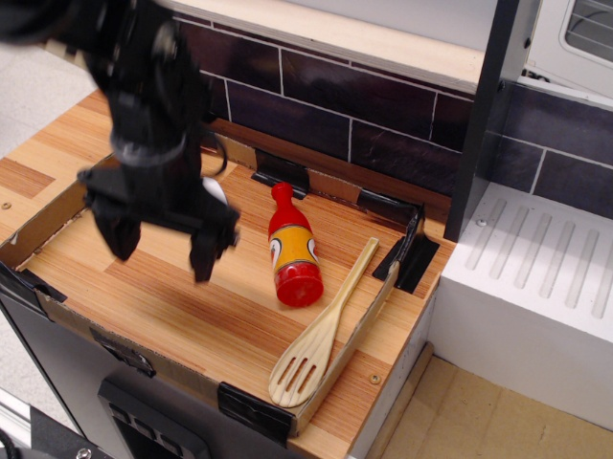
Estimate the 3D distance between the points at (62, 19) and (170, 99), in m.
0.089
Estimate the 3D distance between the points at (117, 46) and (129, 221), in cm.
17.6
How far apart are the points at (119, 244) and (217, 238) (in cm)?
7.2
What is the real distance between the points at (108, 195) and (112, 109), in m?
0.082
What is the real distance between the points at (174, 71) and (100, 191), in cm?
12.4
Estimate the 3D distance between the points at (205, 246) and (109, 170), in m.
0.076
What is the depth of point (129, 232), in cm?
39.2
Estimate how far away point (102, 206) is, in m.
0.359
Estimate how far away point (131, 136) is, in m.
0.302
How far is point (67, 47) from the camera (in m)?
0.214
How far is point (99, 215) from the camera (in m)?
0.360
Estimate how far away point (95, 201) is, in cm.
36.1
